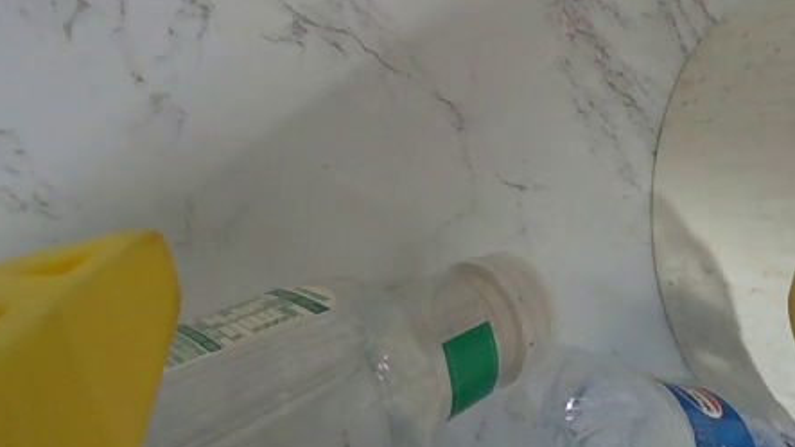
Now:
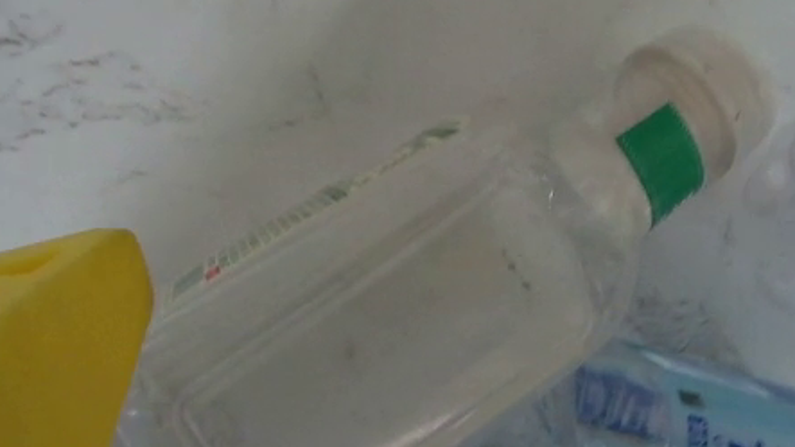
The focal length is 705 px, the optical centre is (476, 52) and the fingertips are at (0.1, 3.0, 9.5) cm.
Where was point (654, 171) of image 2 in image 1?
[462, 375]
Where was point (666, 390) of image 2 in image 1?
out of view
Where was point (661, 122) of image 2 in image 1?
[479, 337]
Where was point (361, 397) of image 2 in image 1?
out of view
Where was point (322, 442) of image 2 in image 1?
out of view
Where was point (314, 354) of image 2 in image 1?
out of view
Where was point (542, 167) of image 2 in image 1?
[382, 357]
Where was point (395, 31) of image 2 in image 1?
[275, 187]
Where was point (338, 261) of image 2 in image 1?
[205, 414]
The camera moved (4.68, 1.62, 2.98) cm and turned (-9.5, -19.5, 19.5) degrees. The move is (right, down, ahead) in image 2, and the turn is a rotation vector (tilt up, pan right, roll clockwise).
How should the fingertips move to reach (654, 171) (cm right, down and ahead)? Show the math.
Same point in image 1: (462, 375)
Lens distortion: small
With the camera's turn undone = (462, 375) rotated by (9.5, 19.5, -19.5) degrees = (793, 207)
Shift in x = 793 - 654 = 139 px
Pixels from centre = 793 - 476 = 317 px
Depth = (focal length * move right - pixels from centre * move ahead) / shift = (705 * 4.68 - 317 * 2.98) / 139 = (3299.4 - 944.66) / 139 = 2354.74 / 139 = 16.9 cm
Right of the camera = (x - centre x) * depth / focal length = (654 - 476) * 16.9 / 705 = 4.3 cm
Down from the camera = (y - centre y) * depth / focal length = (171 - 52) * 16.9 / 705 = 2.9 cm
From the fingertips = (right, down, depth) - fingertips = (4.3, 2.9, 16.9) - (0.1, 3.0, 9.5) = (4.2, -0.1, 7.4) cm
Would closing now pinch that exact spot? no
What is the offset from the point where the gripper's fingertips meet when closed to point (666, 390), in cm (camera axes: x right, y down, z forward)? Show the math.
Same point in image 1: out of view, so can't triangulate
Estimated depth: about 15.9 cm
Right of the camera = (x - centre x) * depth / focal length = (666 - 476) * 15.9 / 705 = 4.3 cm
Down from the camera = (y - centre y) * depth / focal length = (390 - 52) * 15.9 / 705 = 7.6 cm
From the fingertips = (right, down, depth) - fingertips = (4.3, 7.6, 15.9) - (0.1, 3.0, 9.5) = (4.2, 4.6, 6.4) cm
Would closing now pinch that exact spot? no
